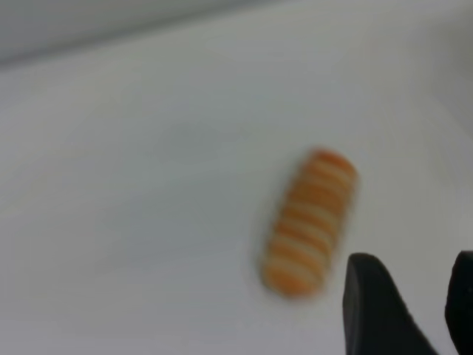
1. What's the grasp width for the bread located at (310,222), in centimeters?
I'd say 6.2 centimeters.
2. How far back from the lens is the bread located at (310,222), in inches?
About 16.0 inches from the camera.
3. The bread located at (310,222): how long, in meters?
Maybe 0.147 meters.
